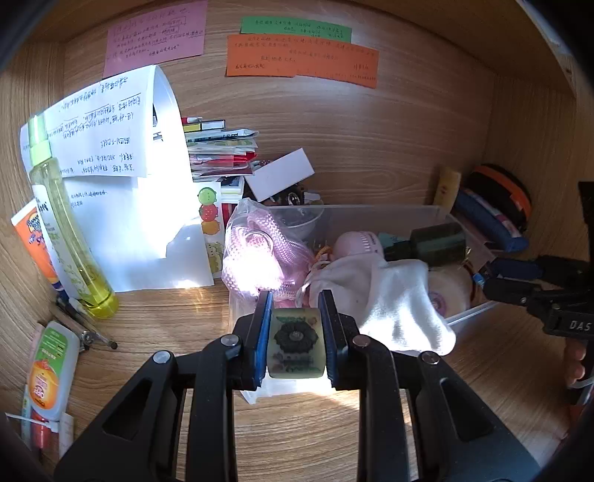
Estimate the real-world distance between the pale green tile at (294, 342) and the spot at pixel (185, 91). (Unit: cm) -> 29.9 centimeters
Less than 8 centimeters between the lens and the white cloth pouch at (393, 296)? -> no
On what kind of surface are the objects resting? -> The objects rest on a surface with a light brown wood-grain finish.
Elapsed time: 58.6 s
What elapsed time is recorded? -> 58.6 seconds
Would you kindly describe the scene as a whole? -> A compartment with wood-grain walls contains a translucent bin filled with assorted items, including a white cloth and something pink and woven. Bottles, handwritten papers and a stack of stationery stand towards the left, and coloured notes are attached to the back wall. A black gripper in the foreground holds a small pale block between its fingers.
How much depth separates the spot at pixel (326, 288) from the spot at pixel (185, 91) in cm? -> 7.7 centimeters
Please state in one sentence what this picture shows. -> The picture shows a black gripper holding a small pale block with a dark design in front of a cluttered wooden compartment.
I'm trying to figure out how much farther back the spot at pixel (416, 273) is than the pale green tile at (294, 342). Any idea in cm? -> 3.3 centimeters
